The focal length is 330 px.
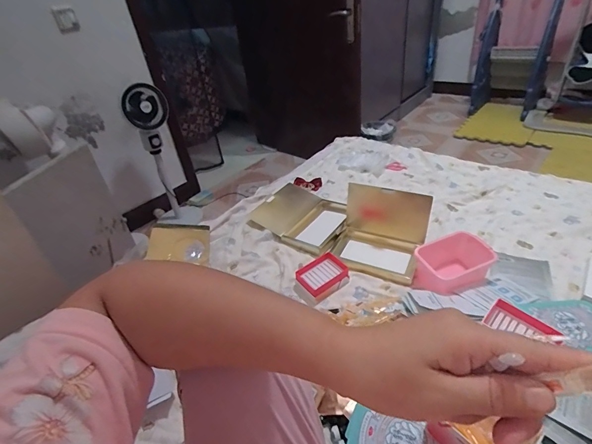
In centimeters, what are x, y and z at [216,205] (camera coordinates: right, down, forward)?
(-49.0, -10.2, 204.2)

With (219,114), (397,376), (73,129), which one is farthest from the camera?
(219,114)

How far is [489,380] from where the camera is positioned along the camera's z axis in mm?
162

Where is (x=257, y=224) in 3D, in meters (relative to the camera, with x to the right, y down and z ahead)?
(-0.121, 0.007, 1.036)

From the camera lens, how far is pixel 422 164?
124.8cm

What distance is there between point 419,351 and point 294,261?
735mm

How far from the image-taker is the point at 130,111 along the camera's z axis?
1.354 metres

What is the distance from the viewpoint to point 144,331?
23.9cm

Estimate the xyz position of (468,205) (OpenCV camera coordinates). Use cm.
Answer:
(53.2, -5.0, 102.2)

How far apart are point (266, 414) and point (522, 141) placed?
273.6 cm

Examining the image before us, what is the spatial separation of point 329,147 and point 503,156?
1501mm

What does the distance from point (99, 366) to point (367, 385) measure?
174 millimetres

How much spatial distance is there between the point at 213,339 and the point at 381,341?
11.2 cm

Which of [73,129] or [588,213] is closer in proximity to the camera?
[588,213]

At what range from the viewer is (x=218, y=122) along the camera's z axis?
2.724m

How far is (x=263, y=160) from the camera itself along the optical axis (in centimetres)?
238.8

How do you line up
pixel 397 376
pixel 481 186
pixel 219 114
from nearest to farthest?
pixel 397 376, pixel 481 186, pixel 219 114

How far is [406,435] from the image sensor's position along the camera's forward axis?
0.520 meters

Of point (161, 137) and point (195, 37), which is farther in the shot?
point (195, 37)

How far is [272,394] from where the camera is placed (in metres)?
0.291

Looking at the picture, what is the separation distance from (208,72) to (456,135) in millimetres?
1931

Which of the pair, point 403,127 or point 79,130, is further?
point 403,127

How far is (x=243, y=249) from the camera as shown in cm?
92.9
